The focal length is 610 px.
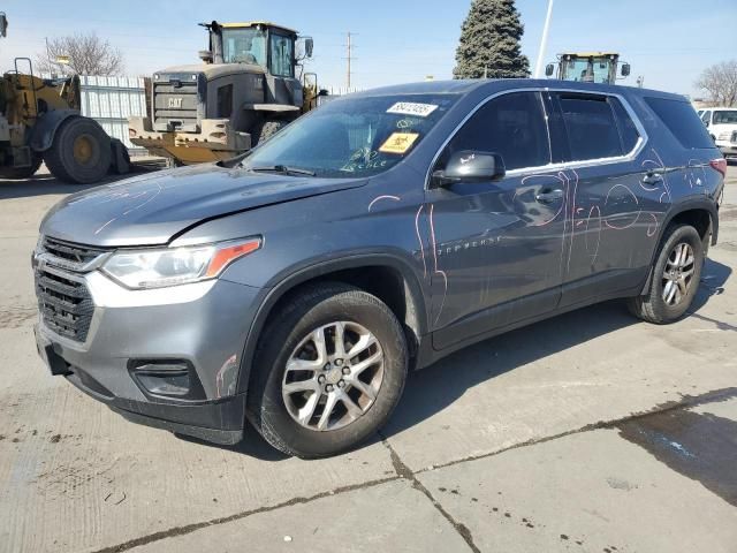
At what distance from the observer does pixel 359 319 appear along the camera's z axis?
9.61ft

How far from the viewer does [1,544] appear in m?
2.39

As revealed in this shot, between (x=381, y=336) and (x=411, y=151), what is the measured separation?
1.00m

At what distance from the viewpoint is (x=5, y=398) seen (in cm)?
358

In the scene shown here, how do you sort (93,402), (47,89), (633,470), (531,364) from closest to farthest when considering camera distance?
(633,470) → (93,402) → (531,364) → (47,89)

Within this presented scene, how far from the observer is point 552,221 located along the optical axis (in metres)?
3.73

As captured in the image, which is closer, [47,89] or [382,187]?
[382,187]

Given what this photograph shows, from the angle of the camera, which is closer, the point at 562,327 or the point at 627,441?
the point at 627,441

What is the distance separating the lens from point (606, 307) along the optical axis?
5.53 metres

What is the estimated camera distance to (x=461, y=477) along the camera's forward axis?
2.89 metres

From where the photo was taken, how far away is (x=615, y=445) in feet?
10.5

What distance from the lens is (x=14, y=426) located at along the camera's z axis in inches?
128

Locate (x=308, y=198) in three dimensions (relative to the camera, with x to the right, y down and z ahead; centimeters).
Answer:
(-28, -36, 281)

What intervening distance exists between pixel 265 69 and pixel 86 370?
1216 centimetres

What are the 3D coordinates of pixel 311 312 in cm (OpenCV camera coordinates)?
(-26, 16, 275)

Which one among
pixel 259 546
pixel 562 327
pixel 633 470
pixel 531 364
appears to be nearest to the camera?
pixel 259 546

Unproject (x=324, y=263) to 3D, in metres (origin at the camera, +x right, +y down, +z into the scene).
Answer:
(-0.20, -0.06, 2.74)

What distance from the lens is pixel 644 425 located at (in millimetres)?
3410

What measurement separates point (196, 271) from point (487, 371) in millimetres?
2293

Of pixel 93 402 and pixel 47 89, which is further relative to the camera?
pixel 47 89

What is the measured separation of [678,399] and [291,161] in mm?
2787

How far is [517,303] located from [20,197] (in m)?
11.4

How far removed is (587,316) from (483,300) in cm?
222
